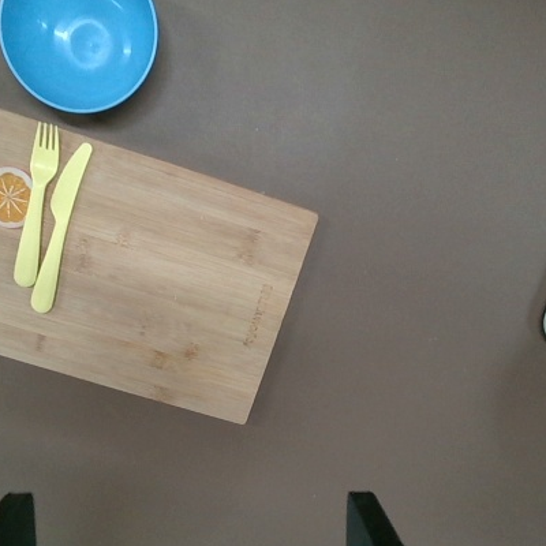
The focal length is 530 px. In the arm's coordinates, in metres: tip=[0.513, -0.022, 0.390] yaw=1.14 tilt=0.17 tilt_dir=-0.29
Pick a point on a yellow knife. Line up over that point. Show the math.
Yellow knife: pixel (64, 194)
Going straight down, the gripper lands at: (206, 271)
Error right in the picture ~ -0.133 m
Error up in the picture ~ 0.079 m
Picture right, in the arm's axes = (cos(yaw), sin(yaw)) = (cos(1.14), sin(1.14)) = (0.418, 0.909)
Picture up, in the arm's axes = (-sin(yaw), cos(yaw)) = (-0.909, 0.418)
Move = error right * picture right + error up * picture up = -0.133 * (0.418, 0.909) + 0.079 * (-0.909, 0.418) = (-0.127, -0.088) m
Target = tip + move = (0.513, -0.022) + (-0.127, -0.088) = (0.386, -0.110) m
Length of the move = sqrt((-0.127)**2 + (-0.088)**2) = 0.155 m
Lined up already (within 0.02 m)? 0.155 >= 0.02, so no
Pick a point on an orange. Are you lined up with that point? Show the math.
Orange: pixel (4, 195)
Going straight down, the gripper lands at: (206, 271)
Error right in the picture ~ -0.190 m
Error up in the picture ~ 0.079 m
Picture right, in the arm's axes = (cos(yaw), sin(yaw)) = (cos(1.14), sin(1.14)) = (0.418, 0.909)
Picture up, in the arm's axes = (-sin(yaw), cos(yaw)) = (-0.909, 0.418)
Move = error right * picture right + error up * picture up = -0.190 * (0.418, 0.909) + 0.079 * (-0.909, 0.418) = (-0.151, -0.140) m
Target = tip + move = (0.513, -0.022) + (-0.151, -0.140) = (0.362, -0.162) m
Length of the move = sqrt((-0.151)**2 + (-0.140)**2) = 0.206 m
Lined up (within 0.02 m)? 0.206 >= 0.02, so no
